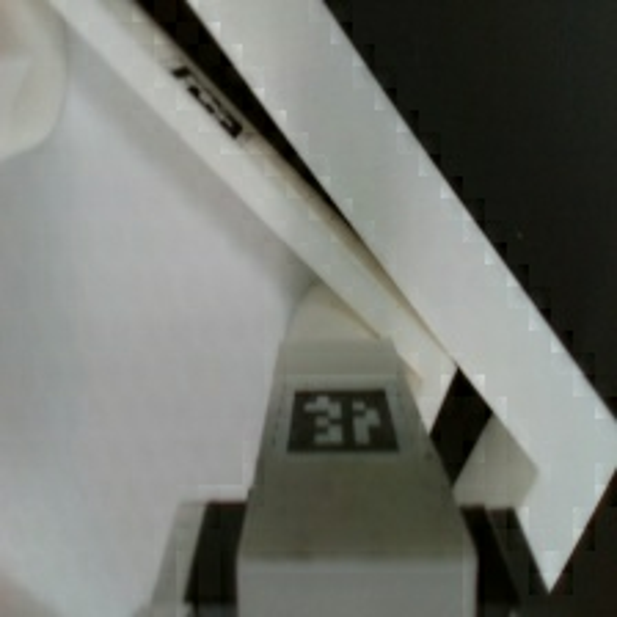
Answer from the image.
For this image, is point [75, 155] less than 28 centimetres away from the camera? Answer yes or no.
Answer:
Yes
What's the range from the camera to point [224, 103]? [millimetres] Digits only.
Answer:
128
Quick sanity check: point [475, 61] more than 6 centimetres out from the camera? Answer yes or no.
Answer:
Yes
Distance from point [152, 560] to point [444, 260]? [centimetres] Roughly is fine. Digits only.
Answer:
12
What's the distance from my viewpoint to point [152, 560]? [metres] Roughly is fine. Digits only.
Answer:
0.17
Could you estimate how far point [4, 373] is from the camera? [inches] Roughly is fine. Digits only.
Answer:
6
